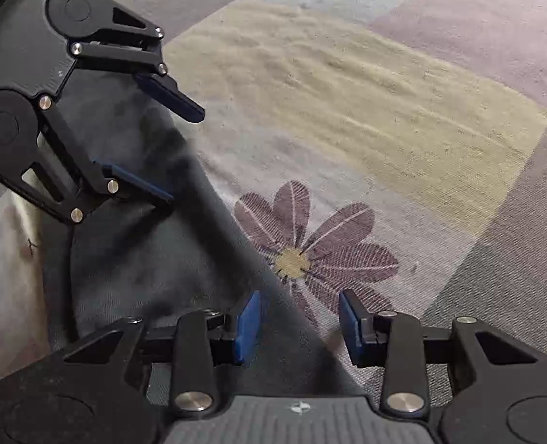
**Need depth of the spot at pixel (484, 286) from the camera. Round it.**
about 15 centimetres

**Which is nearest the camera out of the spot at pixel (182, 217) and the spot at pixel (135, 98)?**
the spot at pixel (182, 217)

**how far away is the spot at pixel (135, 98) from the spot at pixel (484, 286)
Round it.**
about 31 centimetres

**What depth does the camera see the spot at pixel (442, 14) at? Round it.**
about 27 centimetres

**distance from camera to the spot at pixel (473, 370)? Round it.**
about 6 centimetres

